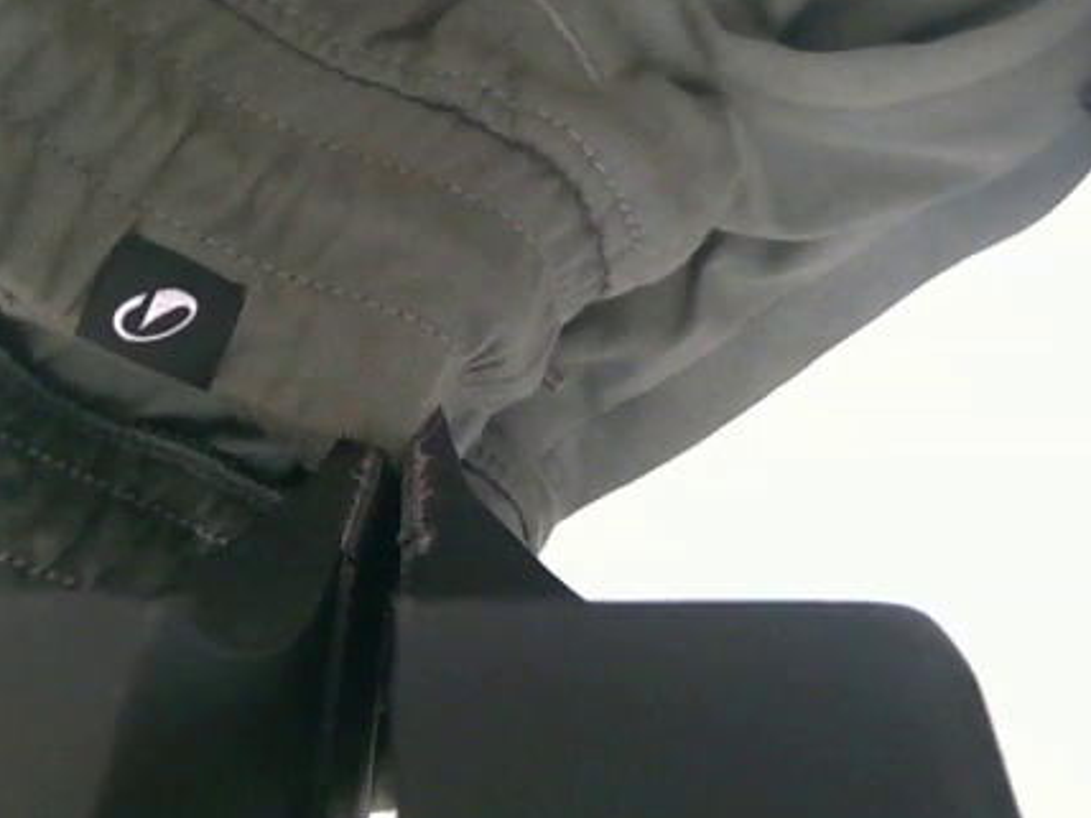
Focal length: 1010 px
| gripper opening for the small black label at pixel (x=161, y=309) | 0.7 inches |
